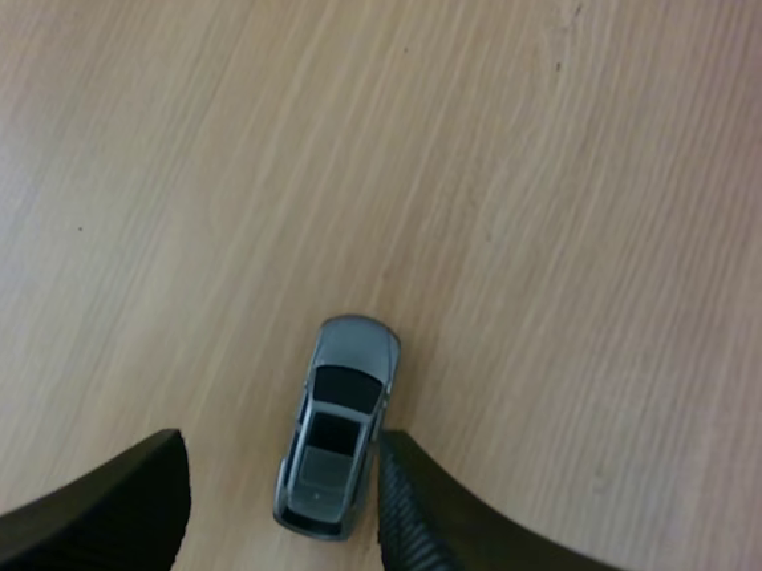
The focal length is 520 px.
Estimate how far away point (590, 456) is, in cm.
15.9
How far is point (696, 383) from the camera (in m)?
0.16
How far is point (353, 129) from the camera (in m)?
0.18
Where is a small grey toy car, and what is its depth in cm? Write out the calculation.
Position in the image: (337, 425)
Opposite edges: (309, 535), (364, 317)
Size in the image = √((364 - 309)² + (535 - 317)²) = 225 px
Actual size ≈ 6.5 cm
Distance from the camera = focal length · actual size / size in the image = 520 · 6.5 / 225 = 15.0 cm
